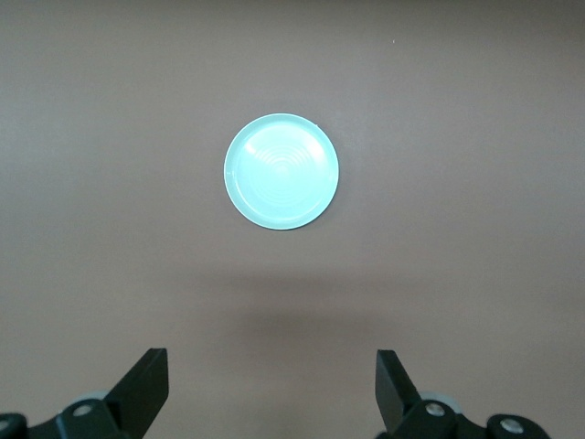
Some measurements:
tool tip to the plate at pixel (281, 166), distance please
Reply in plain English.
That's about 17.4 inches.

